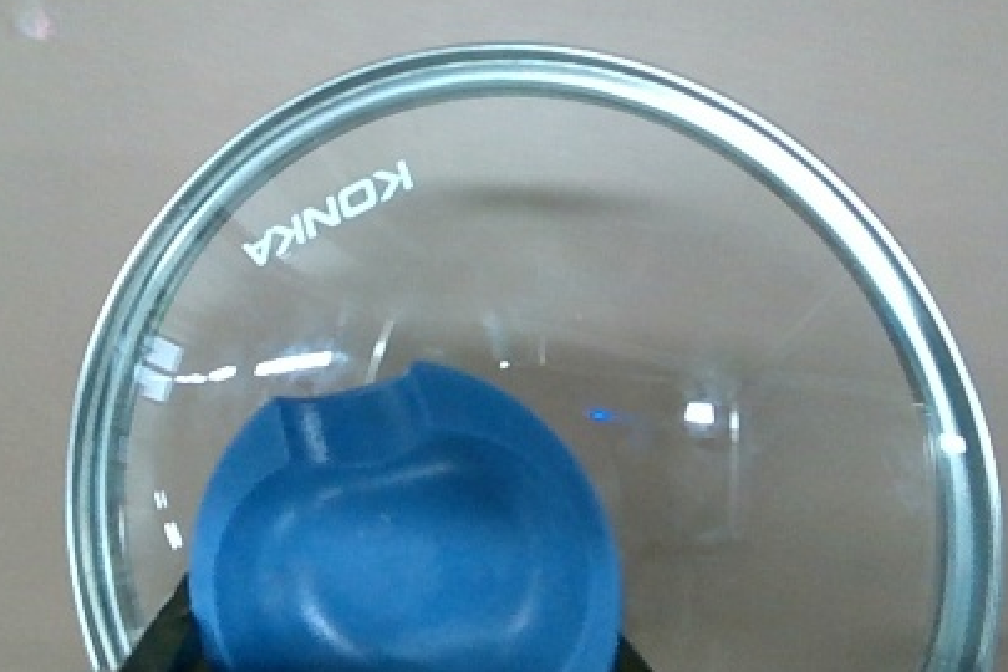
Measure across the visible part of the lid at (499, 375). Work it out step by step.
Physical span ≈ 16.7 cm
Opposite edges: (96, 330), (984, 431)
Span in the image = √((984 − 96)² + (431 − 330)²) = 894 px
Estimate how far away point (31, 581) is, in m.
0.337
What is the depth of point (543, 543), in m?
0.125
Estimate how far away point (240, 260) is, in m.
0.261
